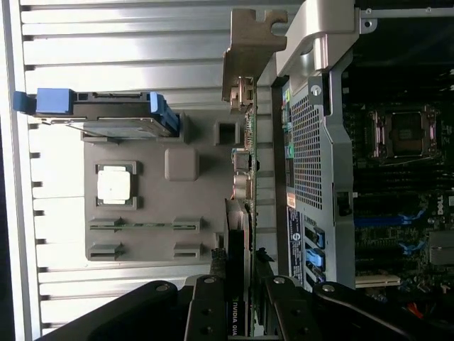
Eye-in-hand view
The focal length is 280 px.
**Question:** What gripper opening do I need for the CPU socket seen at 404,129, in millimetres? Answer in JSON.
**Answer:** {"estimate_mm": 87}

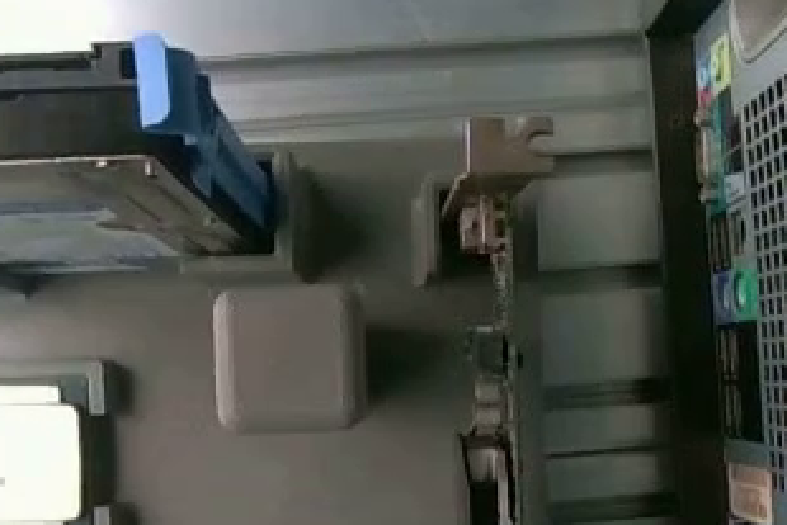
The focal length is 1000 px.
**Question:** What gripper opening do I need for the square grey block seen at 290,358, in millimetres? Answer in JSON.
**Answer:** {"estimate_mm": 29}

